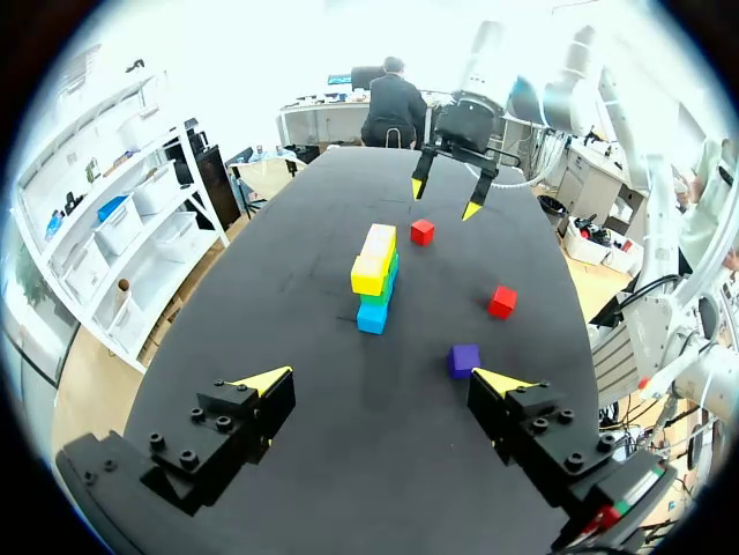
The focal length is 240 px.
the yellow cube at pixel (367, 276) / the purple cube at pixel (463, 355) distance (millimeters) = 136
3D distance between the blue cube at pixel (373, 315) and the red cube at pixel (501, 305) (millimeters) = 171
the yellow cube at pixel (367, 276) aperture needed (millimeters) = 33
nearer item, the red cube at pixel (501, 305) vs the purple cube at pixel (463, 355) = purple cube
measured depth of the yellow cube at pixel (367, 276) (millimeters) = 248
